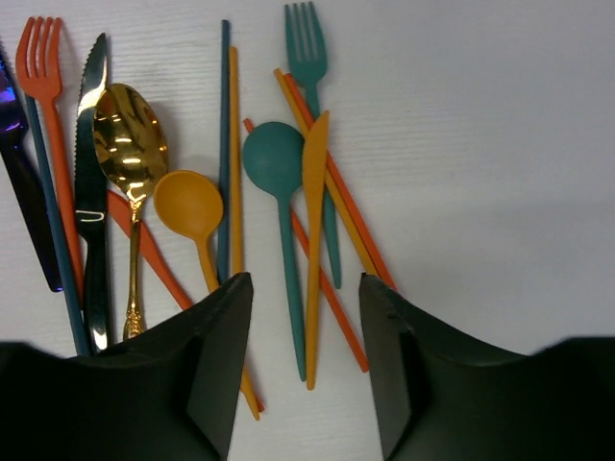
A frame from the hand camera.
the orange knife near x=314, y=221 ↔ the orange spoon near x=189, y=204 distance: 3.0 inches
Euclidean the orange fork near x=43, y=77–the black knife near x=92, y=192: 2.7 inches
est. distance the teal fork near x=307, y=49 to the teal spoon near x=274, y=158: 2.6 inches
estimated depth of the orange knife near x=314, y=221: 9.2 inches
